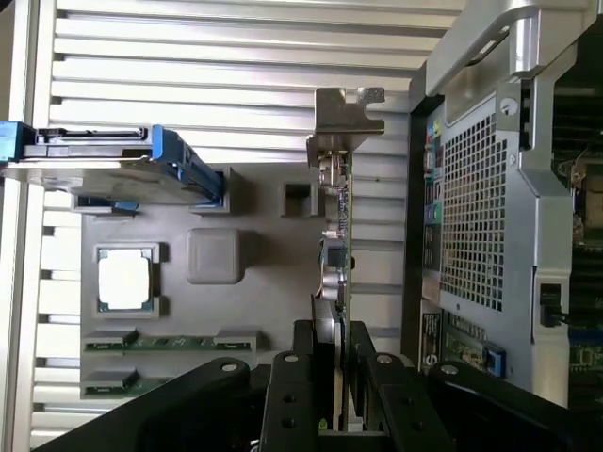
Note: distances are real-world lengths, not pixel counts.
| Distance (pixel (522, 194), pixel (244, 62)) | 27 cm. |
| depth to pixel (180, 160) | 18 cm. |
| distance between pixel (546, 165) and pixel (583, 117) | 19 cm. |
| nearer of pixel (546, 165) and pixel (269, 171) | Pixel (546, 165). |
